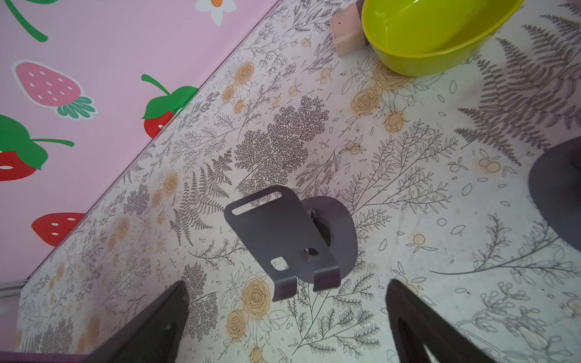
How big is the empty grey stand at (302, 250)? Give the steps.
Physical span ≈ 8.2 cm
Edges: (273, 185), (320, 290)
Span in the image = √((320 - 273)² + (290 - 185)²) = 115 px
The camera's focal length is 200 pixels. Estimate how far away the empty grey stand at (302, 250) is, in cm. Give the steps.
Depth = focal length × physical span / span in the image = 200 × 8.2 / 115 = 14.3 cm
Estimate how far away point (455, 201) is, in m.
0.171
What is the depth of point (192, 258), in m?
0.296
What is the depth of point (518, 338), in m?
0.139
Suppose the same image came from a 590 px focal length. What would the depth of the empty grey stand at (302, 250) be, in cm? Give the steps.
Depth = focal length × physical span / span in the image = 590 × 8.2 / 115 = 42.1 cm
